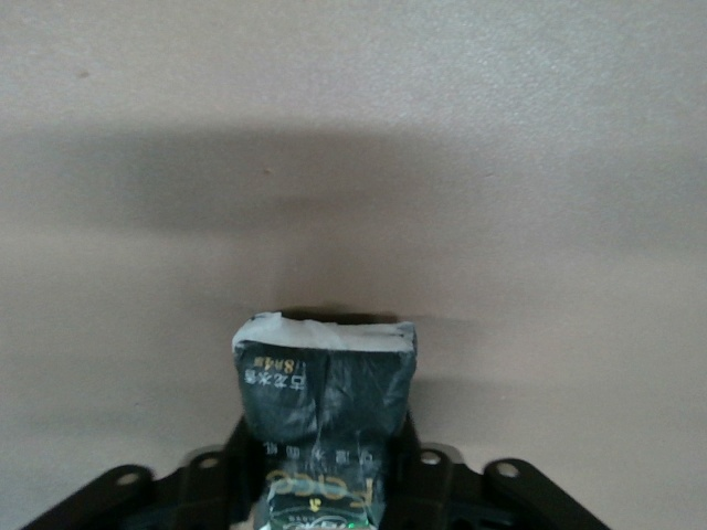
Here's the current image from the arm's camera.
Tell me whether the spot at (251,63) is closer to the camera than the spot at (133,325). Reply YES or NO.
YES.
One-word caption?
Packet
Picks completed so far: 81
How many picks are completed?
81 picks
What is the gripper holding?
A dark packet with a white edge
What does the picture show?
A black gripper holds a dark packet with a white edge and printed lettering in front of a plain, pale surface.
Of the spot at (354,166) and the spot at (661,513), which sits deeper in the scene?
The spot at (661,513).
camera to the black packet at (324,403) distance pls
12.1 cm.
